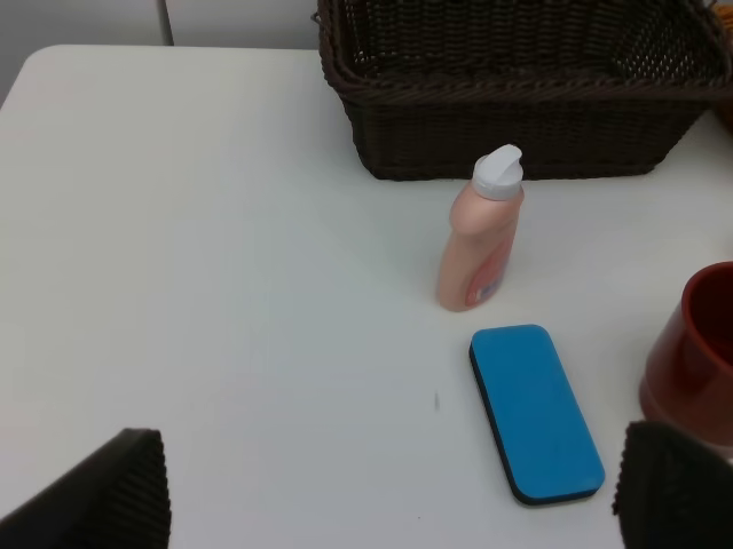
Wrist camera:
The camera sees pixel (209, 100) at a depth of 602 mm.
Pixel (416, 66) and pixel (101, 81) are 283 mm apart.
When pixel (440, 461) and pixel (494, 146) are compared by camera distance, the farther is pixel (494, 146).
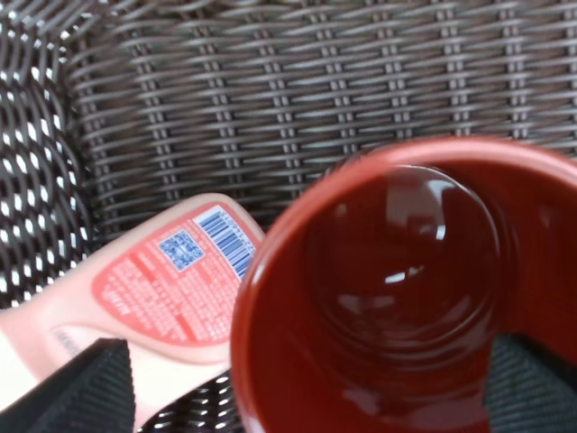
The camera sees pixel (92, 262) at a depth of 153 mm.
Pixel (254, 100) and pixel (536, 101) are 98 mm apart.
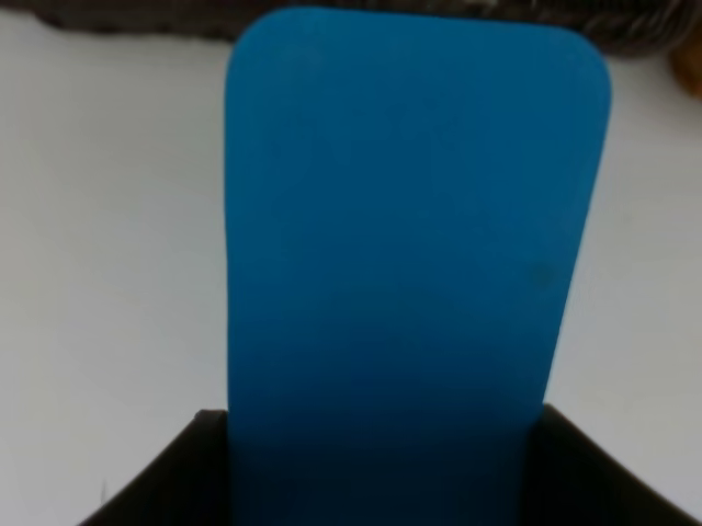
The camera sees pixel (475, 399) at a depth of 102 mm.
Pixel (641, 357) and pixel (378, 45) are 313 mm apart.
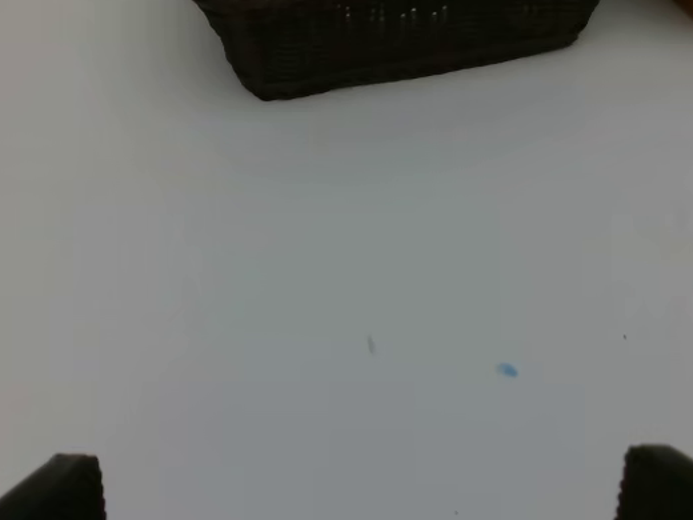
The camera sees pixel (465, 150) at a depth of 517 mm.
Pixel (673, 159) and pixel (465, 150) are 127 mm apart.
